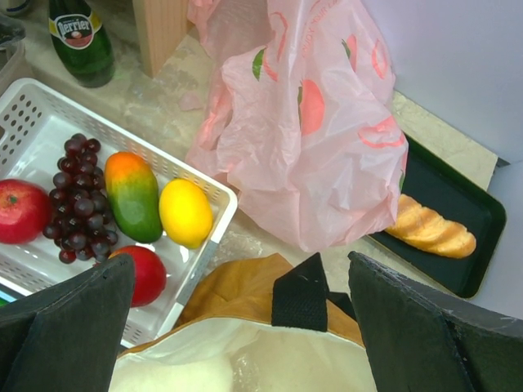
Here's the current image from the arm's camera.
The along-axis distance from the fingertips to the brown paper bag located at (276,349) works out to 10 centimeters.
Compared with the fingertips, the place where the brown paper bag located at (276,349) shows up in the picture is lower.
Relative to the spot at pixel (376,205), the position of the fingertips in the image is lower.
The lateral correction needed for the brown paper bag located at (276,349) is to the right.
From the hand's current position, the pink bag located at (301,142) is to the right.
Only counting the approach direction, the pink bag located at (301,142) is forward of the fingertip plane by 22 centimeters.
